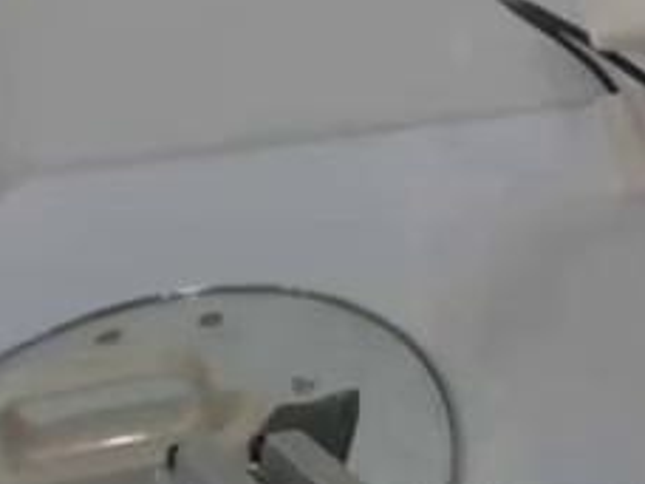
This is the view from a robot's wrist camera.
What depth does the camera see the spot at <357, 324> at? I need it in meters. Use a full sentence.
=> Looking through the camera, the spot at <357, 324> is about 0.501 meters away.
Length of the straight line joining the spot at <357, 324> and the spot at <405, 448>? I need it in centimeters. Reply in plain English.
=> Straight-line distance, the spot at <357, 324> to the spot at <405, 448>: 9.7 centimeters.
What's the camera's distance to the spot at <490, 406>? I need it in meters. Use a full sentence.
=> The range from the camera to the spot at <490, 406> is 0.434 meters.
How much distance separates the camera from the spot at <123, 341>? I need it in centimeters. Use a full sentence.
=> The spot at <123, 341> sits 52.0 centimeters from the camera.
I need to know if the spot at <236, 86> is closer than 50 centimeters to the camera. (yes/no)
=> no
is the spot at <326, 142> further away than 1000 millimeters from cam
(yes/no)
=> no
